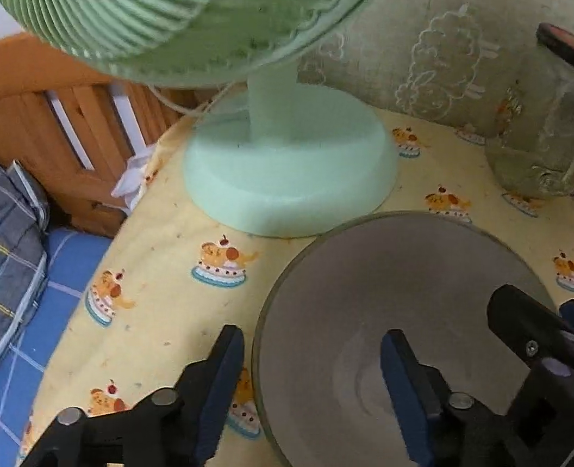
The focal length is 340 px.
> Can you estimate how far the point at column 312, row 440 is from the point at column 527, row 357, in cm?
Approx. 7.3 centimeters
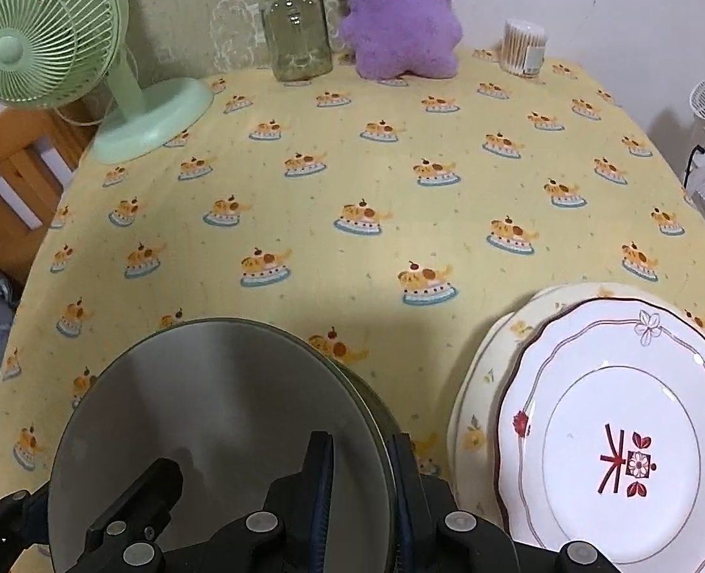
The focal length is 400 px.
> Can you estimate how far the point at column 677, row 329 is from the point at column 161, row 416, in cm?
Approx. 27.4 centimeters
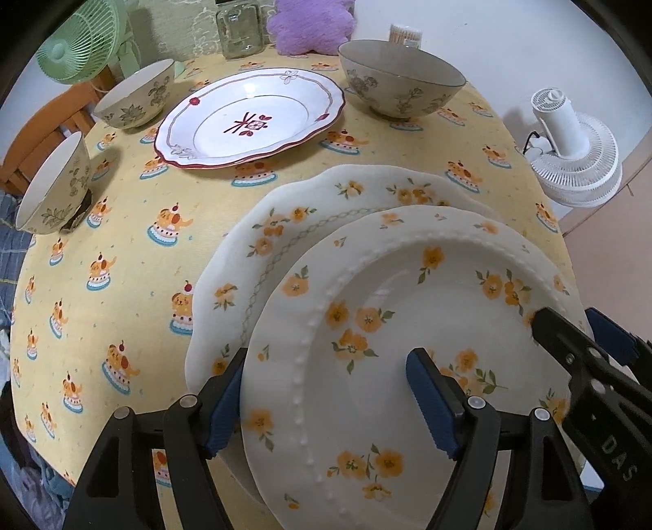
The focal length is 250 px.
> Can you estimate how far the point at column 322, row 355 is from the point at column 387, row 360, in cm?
Approx. 3.7 centimeters
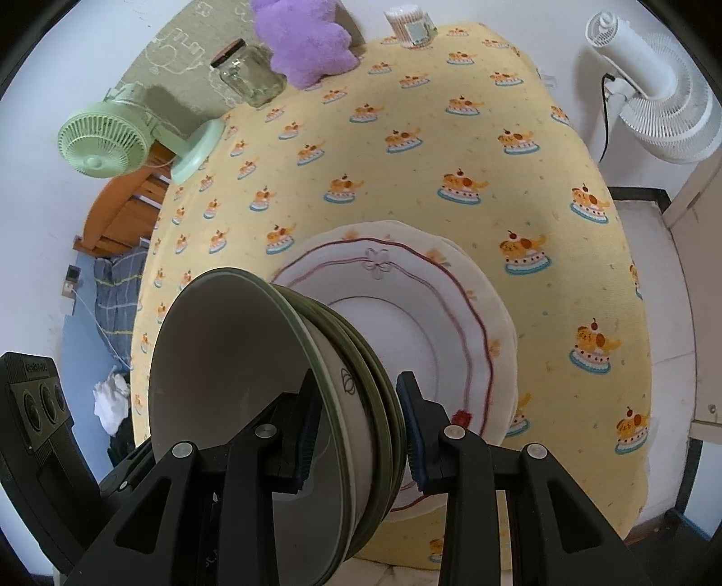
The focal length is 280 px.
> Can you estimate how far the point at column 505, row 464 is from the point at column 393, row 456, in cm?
Approx. 3.9 centimeters
